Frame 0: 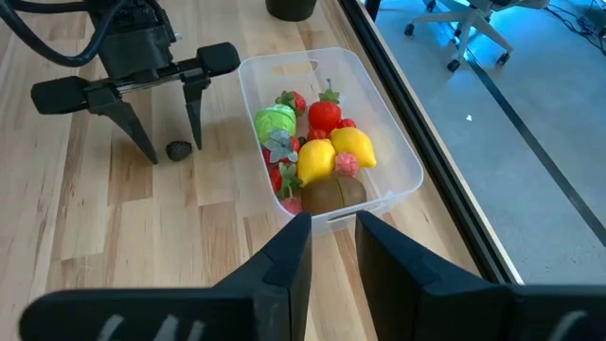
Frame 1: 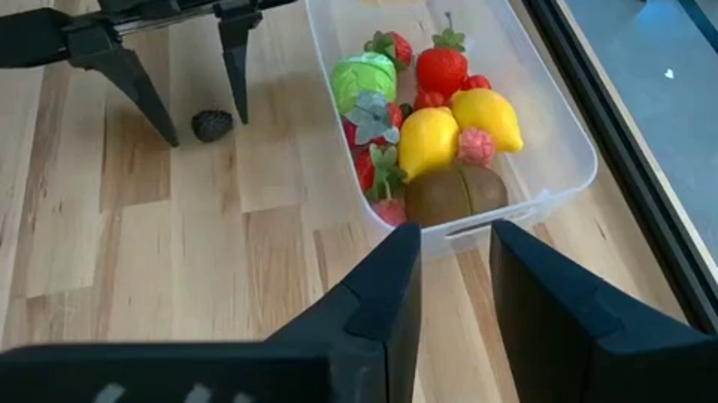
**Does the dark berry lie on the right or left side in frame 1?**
left

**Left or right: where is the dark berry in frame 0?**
left

